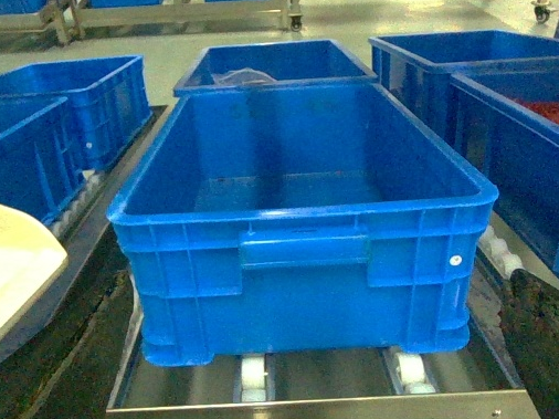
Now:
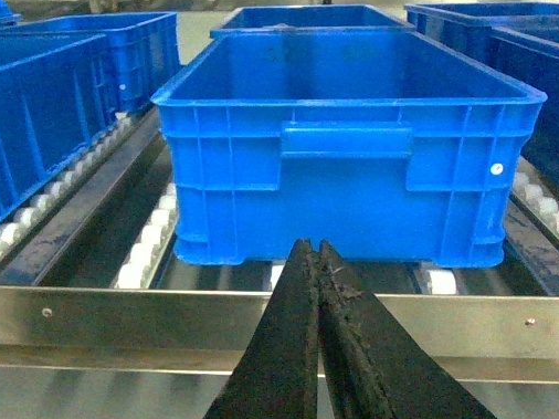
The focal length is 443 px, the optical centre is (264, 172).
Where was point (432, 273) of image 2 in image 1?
[400, 358]
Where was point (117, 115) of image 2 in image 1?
[85, 174]
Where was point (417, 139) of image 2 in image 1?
[374, 242]
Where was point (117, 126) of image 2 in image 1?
[85, 187]
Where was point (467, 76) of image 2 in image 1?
[426, 149]
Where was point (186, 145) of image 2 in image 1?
[144, 257]
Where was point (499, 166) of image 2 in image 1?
[458, 257]
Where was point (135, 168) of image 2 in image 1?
[103, 242]
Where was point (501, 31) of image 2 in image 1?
[460, 81]
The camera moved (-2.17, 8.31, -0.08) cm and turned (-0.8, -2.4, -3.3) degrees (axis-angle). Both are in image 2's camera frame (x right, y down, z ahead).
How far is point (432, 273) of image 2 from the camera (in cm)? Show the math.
Same point in image 1: (400, 358)
Lens distortion: small
Without the rotation = (400, 358) rotated by (0.8, 2.4, 3.3) degrees = (409, 361)
Shift in y = 361 − 273 = 88 px
Pixels from centre = 361 − 172 = 189 px
Depth = (focal length × move down − pixels from centre × move ahead) ÷ shift = (443 × 8.31 − 189 × (-0.08)) ÷ 88 = (3681.33 − (-15.12)) ÷ 88 = 3696.45 ÷ 88 = 42.0 cm
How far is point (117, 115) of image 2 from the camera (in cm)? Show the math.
Same point in image 1: (85, 174)
Lens distortion: small
Without the rotation = (85, 174) rotated by (0.8, 2.4, 3.3) degrees = (107, 158)
Shift in y = 158 − 115 = 43 px
Pixels from centre = 158 − 172 = -14 px
Depth = (focal length × move down − pixels from centre × move ahead) ÷ shift = (443 × 8.31 − (-14) × (-0.08)) ÷ 43 = (3681.33 − 1.12) ÷ 43 = 3680.21 ÷ 43 = 85.6 cm
